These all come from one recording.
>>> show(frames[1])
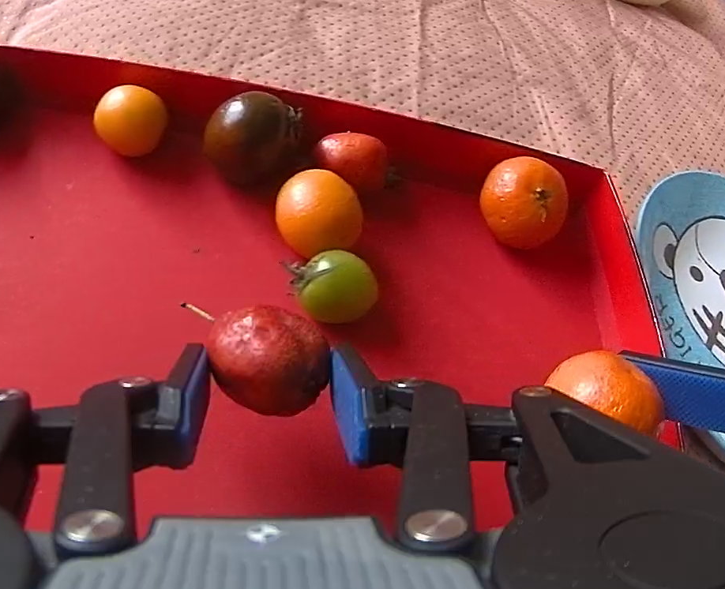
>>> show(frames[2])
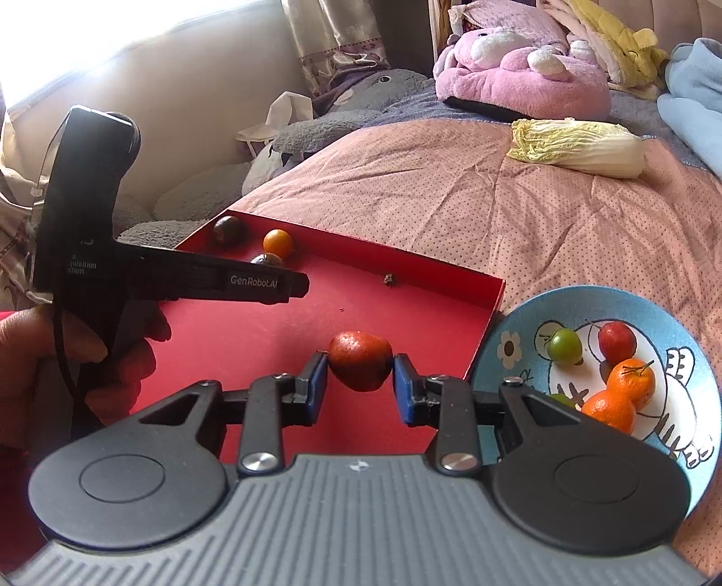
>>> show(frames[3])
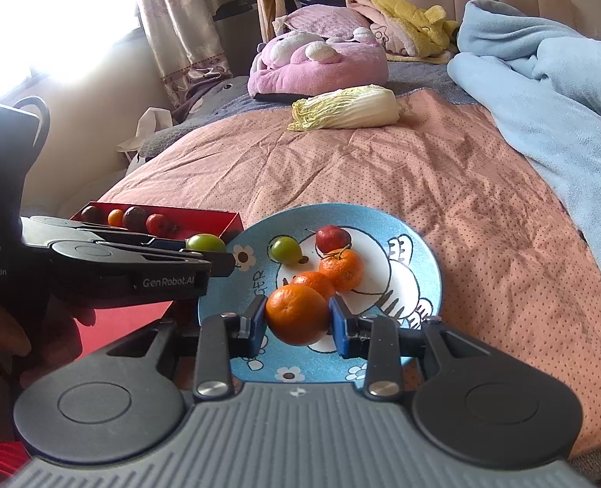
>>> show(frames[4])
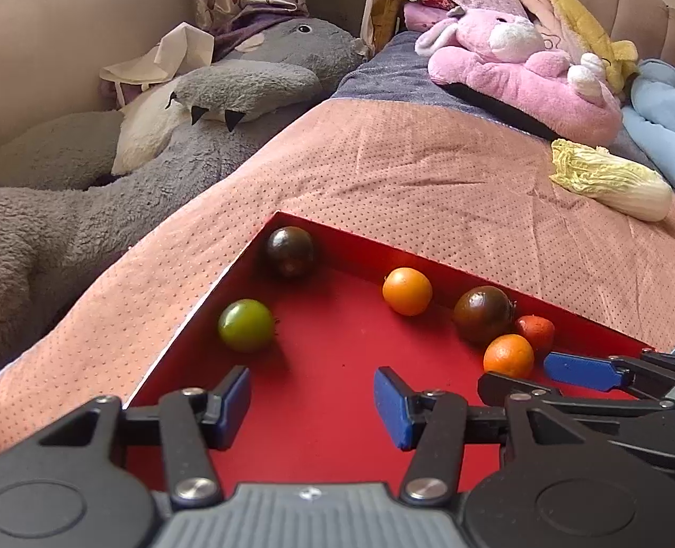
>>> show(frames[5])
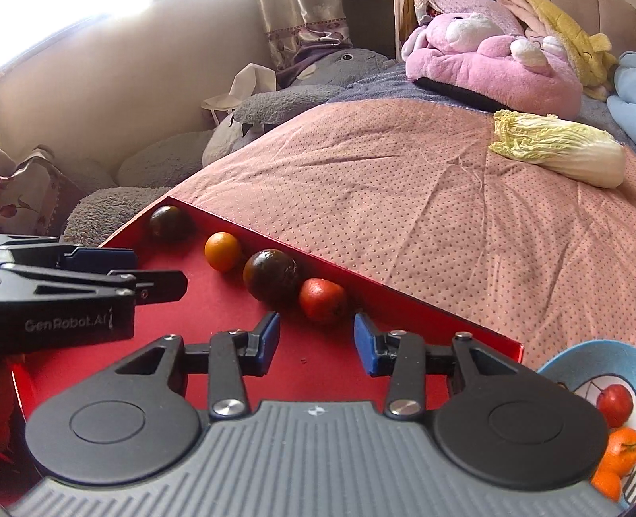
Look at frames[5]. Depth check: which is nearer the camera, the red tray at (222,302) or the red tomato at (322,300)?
the red tomato
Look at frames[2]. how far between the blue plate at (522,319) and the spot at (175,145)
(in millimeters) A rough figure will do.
~1320 mm
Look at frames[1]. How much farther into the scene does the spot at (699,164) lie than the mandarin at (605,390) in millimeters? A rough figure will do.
~201 mm
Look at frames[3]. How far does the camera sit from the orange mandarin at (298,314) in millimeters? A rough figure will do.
~123 mm
